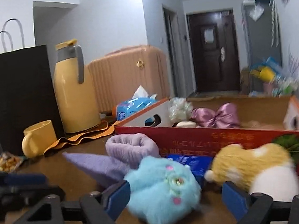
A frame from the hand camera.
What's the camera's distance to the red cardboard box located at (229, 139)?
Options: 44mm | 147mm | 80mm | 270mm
270mm
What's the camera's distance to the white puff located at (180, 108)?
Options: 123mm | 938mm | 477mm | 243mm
477mm
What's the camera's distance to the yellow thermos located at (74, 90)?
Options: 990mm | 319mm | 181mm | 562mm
562mm
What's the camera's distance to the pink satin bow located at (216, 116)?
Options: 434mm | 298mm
434mm
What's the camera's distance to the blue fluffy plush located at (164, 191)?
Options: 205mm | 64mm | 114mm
205mm
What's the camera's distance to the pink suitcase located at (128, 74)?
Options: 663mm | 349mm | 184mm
663mm
